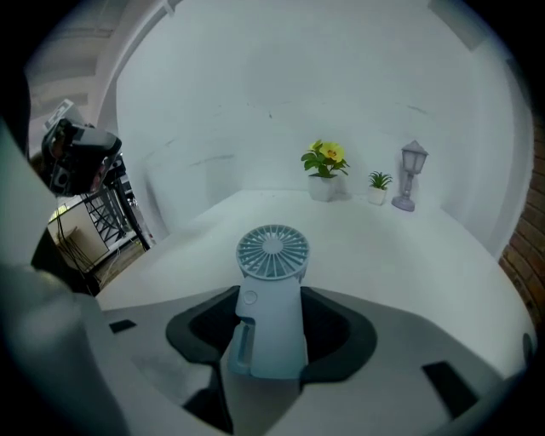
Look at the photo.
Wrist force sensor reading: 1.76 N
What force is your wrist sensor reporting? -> 1.76 N
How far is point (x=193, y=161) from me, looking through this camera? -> approx. 20.3 inches
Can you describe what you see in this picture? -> A small handheld fan is held between black gripper fingers in front of a white table with two potted plants and a small lamp-post ornament on it.
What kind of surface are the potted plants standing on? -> A white tabletop
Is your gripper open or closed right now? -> Closed around an object
